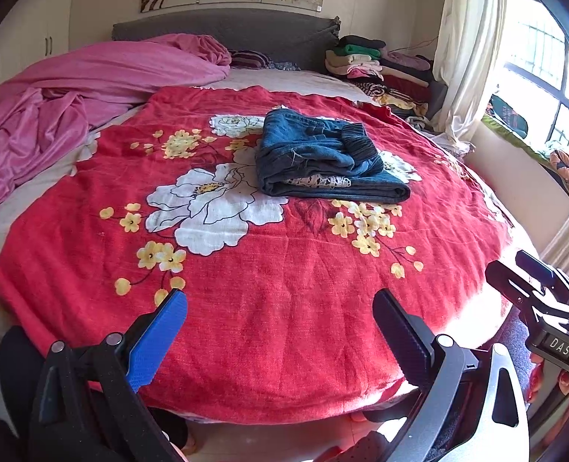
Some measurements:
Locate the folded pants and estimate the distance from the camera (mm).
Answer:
x=327, y=162, 230 millimeters
